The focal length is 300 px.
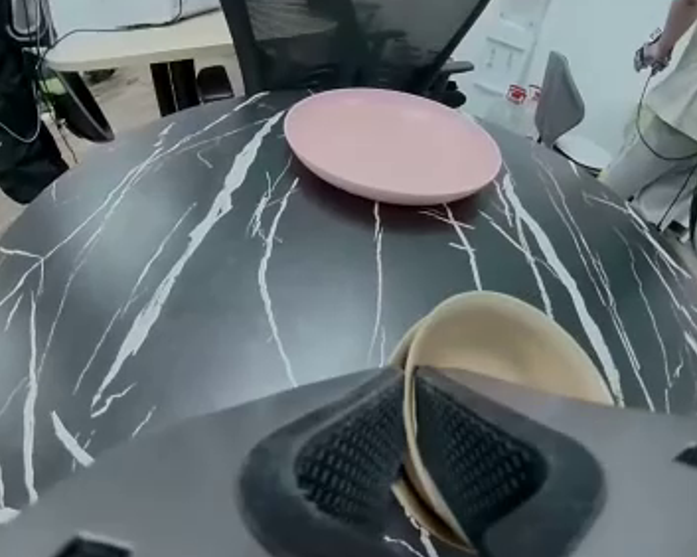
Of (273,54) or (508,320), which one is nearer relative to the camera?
(508,320)

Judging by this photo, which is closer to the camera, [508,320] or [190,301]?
[508,320]

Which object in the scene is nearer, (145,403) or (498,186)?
(145,403)

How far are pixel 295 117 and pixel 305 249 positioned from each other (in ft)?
0.557

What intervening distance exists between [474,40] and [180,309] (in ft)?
6.588

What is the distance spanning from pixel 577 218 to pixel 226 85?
2.581 feet

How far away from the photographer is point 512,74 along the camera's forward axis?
1.313 m

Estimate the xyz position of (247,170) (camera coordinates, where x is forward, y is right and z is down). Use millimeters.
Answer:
(289, -105, -106)

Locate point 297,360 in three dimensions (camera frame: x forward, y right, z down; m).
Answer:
(0.183, -0.031, 0.050)

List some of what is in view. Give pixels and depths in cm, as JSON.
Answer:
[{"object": "pink plate", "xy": [391, 147], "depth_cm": 32.7}, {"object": "bowl", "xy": [512, 338], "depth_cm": 14.1}]

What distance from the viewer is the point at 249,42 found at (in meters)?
0.380

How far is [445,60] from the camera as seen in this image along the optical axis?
522 mm

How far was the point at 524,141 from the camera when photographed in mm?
401

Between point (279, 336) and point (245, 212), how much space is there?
12.1 cm

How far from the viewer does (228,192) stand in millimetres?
267

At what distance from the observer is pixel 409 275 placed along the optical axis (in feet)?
0.741

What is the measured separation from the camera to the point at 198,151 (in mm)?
305

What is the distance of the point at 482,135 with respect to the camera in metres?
0.317
